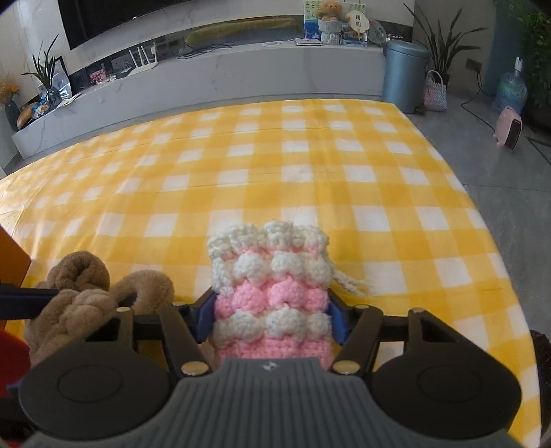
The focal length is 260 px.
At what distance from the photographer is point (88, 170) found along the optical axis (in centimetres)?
28.9

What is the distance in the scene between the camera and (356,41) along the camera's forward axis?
1147 millimetres

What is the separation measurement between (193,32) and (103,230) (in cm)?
165.8

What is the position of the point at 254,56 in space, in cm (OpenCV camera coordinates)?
(-9.4, -96.3, 116.6)

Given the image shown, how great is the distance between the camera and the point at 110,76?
4.394 ft

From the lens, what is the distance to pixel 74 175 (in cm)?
28.7

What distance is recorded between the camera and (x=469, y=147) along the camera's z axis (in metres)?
0.963

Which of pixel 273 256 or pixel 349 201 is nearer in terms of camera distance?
pixel 273 256

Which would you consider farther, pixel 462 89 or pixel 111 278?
pixel 462 89

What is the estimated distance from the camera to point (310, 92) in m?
1.332

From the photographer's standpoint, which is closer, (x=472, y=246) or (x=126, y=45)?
(x=472, y=246)

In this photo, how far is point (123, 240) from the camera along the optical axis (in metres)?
0.199

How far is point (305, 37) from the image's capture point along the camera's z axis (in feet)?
4.069

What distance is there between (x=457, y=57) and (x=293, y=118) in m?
1.974

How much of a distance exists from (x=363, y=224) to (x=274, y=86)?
1.398m

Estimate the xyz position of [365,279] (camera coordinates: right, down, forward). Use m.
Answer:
(0.061, 0.030, 0.159)

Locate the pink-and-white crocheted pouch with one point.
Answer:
(271, 293)

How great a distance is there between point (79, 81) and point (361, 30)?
2065 millimetres
